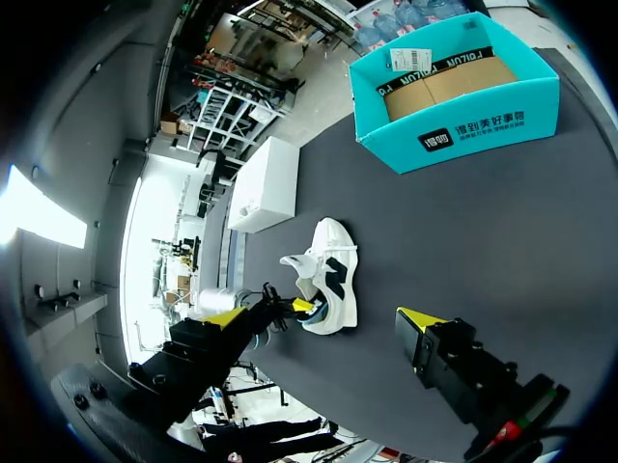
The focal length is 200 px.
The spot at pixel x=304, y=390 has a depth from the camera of 54 centimeters.
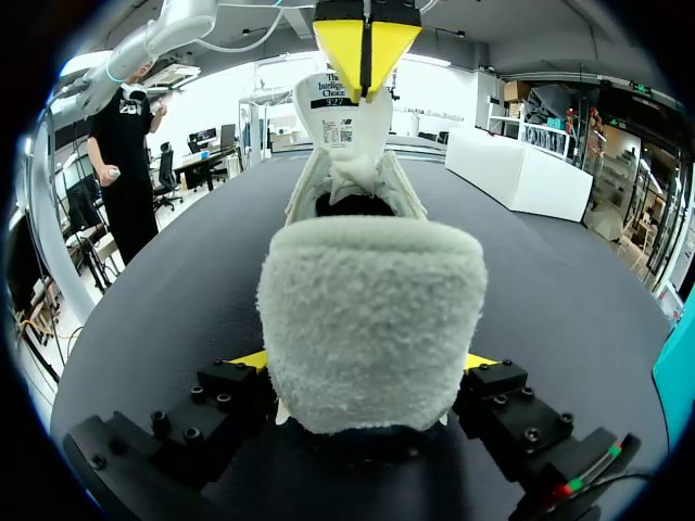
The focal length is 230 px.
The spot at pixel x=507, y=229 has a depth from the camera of 31 centimeters.
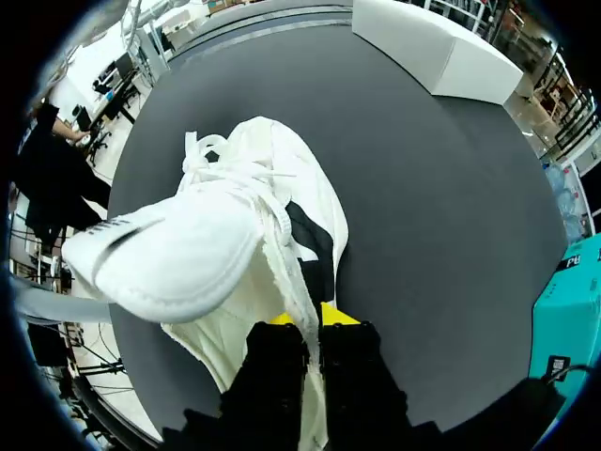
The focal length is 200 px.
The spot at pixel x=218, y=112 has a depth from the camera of 26 centimeters.
